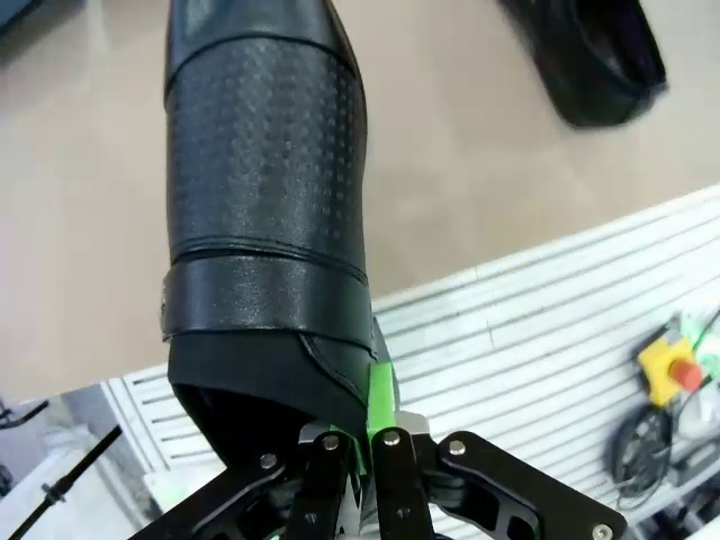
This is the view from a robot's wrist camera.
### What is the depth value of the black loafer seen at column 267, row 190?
It's 4.5 inches away.

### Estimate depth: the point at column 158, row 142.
About 11.6 inches from the camera.

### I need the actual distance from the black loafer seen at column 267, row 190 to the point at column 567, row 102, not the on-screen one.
Straight line: 10.5 inches.

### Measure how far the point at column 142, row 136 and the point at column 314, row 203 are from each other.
roughly 10.3 inches

